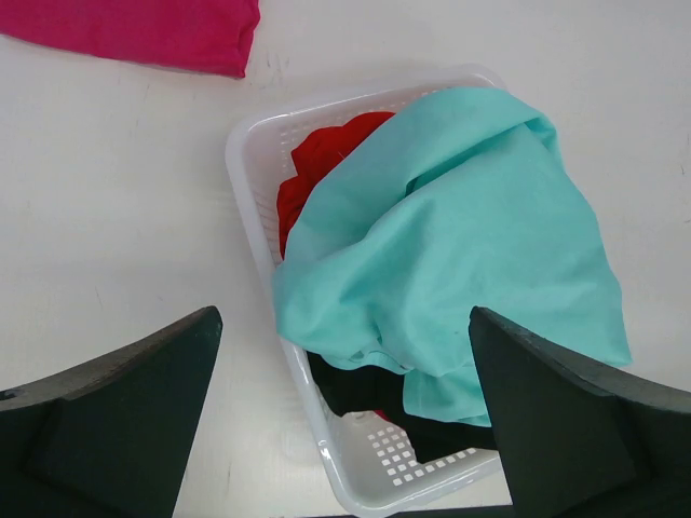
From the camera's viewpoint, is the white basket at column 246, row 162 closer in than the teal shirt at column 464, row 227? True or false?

false

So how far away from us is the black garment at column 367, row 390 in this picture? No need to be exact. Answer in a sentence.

Along the camera's viewing axis, the black garment at column 367, row 390 is 40 centimetres out.

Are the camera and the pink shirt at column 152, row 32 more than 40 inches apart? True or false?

false

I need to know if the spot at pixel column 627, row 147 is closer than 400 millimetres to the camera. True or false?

false

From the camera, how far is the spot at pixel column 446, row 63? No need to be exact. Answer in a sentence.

The distance between the lens and the spot at pixel column 446, row 63 is 49 centimetres.

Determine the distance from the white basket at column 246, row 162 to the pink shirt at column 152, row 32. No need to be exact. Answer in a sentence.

Between the white basket at column 246, row 162 and the pink shirt at column 152, row 32, the distance is 18 centimetres.

